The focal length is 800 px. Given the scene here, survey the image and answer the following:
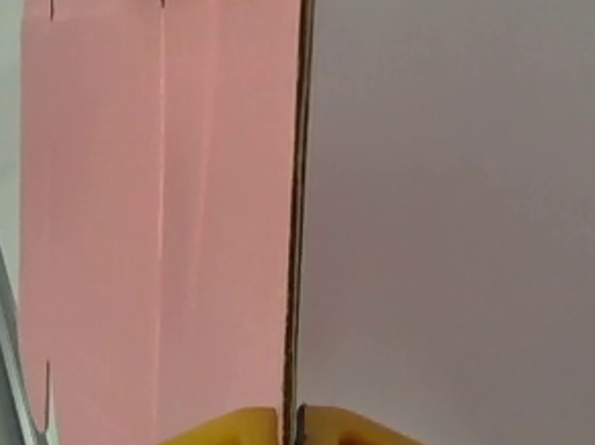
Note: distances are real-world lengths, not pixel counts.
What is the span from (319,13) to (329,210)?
0.333 ft

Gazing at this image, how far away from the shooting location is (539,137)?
1.048ft

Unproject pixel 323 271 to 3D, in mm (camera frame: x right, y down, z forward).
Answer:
(12, 21, 361)

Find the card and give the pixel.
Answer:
[157,216]

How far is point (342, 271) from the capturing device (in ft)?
1.170

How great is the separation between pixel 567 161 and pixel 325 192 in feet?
0.358

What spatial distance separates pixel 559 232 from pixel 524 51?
0.078 metres

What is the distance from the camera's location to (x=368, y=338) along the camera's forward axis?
343 millimetres

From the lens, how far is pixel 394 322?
0.339 metres

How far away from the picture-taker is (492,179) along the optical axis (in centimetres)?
32.7

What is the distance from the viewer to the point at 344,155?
0.367 meters

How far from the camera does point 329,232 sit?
363mm

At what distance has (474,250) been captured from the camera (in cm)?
32.6

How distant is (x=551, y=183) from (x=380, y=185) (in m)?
0.075

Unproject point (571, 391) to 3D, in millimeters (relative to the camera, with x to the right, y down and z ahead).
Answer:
(101, 61, 297)
